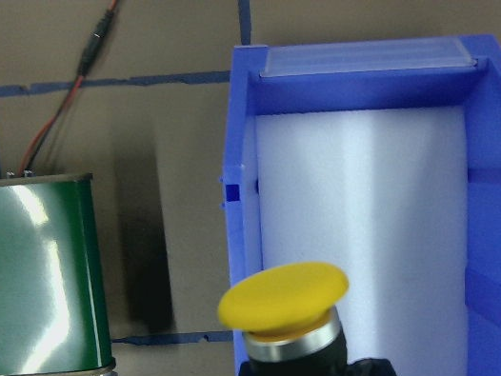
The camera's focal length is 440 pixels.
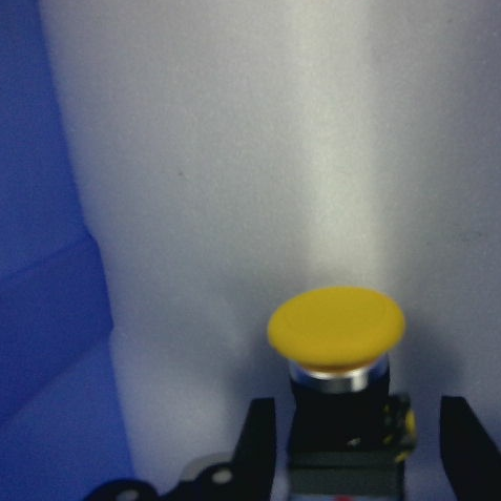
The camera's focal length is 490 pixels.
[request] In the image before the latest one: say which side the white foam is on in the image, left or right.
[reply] Right.
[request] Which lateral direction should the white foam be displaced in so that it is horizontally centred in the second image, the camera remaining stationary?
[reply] Left.
